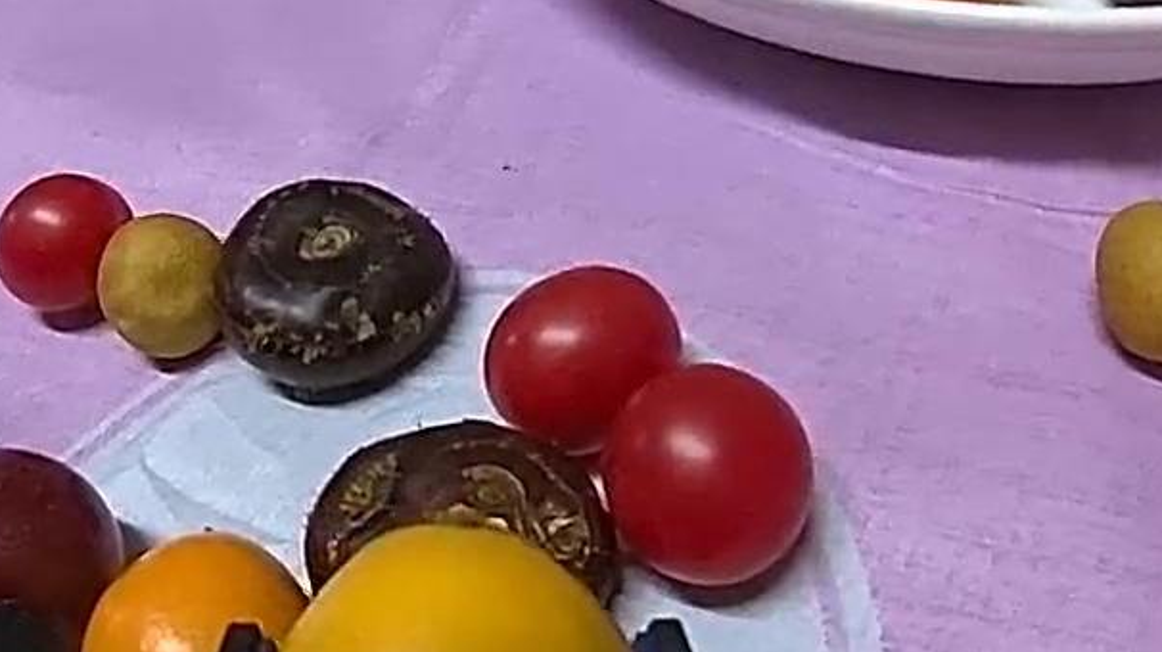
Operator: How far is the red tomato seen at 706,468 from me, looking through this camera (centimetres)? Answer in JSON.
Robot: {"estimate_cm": 15.0}
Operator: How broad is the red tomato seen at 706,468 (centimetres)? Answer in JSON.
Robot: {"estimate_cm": 2.8}
